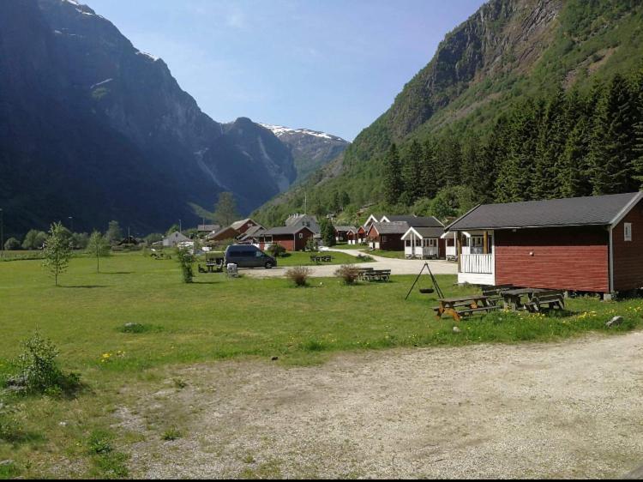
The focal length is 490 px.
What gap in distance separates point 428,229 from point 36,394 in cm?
5378

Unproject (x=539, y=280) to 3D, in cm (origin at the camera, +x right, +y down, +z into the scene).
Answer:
(993, 181, 2239)

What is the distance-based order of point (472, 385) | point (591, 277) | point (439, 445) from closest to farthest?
point (439, 445)
point (472, 385)
point (591, 277)

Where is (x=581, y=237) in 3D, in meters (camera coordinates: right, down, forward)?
(11.12, -0.16, 21.02)

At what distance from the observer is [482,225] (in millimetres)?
24547

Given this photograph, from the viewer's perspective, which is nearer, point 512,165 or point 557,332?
point 557,332

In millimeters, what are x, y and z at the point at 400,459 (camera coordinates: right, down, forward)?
(931, 2561, 5773)

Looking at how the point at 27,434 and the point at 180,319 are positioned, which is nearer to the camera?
the point at 27,434

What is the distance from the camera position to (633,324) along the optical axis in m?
14.3

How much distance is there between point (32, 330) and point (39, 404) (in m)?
8.93

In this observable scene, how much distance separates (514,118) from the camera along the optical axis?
7788 cm

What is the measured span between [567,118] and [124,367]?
67.6 metres

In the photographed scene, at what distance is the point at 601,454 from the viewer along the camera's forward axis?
5.90m

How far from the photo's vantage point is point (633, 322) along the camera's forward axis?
47.3 ft

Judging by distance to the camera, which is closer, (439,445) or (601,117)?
(439,445)

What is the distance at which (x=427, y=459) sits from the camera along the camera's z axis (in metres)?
5.77

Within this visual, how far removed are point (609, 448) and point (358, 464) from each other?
10.4 feet

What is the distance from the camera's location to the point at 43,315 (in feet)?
61.3

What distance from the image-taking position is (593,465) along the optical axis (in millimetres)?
5609

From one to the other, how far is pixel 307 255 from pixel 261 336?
52.5 m

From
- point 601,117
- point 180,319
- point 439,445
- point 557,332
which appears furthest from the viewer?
point 601,117

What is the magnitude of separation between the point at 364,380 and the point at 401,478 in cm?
396

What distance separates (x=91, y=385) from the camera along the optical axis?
8914 mm
